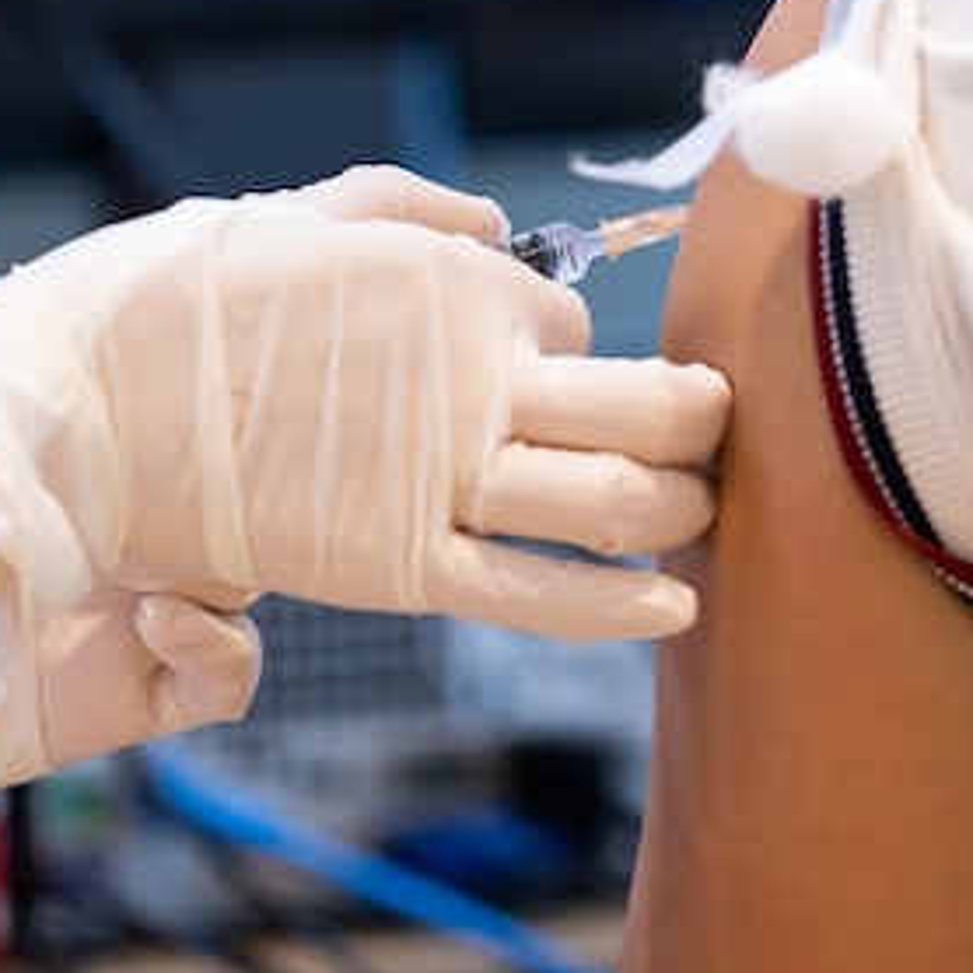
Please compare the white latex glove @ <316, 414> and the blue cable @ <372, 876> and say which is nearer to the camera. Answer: white latex glove
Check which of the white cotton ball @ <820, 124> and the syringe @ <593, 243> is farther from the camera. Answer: syringe
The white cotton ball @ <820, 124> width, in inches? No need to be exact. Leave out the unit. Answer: 1
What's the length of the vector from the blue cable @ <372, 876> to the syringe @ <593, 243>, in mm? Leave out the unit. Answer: 558
